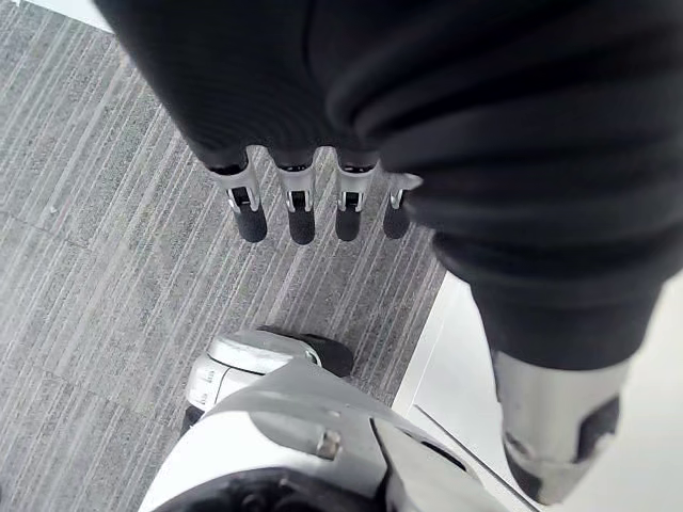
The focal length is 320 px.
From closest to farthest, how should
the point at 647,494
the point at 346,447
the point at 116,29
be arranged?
1. the point at 116,29
2. the point at 346,447
3. the point at 647,494

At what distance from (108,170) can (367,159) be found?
1.986ft

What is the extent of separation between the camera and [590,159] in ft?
0.172

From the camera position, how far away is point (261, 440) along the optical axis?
3.81 inches

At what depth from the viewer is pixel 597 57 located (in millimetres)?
45

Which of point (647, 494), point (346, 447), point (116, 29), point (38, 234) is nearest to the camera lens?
point (116, 29)

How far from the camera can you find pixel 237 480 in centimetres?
8.6

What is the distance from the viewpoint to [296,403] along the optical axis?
0.112 metres

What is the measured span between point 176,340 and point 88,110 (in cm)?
43.0

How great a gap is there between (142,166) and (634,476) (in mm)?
694

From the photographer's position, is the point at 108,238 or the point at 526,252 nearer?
the point at 526,252

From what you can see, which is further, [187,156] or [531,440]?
[187,156]

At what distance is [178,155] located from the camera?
0.559 metres

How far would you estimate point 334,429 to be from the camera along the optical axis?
0.102 meters

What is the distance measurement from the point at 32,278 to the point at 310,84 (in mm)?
709

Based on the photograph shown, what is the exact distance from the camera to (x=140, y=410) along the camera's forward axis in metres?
0.532

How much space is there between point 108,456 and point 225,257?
1.257ft

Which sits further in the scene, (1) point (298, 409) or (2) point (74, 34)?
(2) point (74, 34)

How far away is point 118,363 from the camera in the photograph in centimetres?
53.4

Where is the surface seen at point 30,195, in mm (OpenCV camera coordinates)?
(-551, -119, 546)

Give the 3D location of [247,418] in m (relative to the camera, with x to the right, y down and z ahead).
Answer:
(-0.033, 0.048, 0.102)

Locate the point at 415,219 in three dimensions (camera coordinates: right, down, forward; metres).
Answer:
(0.016, -0.012, 0.082)

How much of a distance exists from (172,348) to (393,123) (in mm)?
588
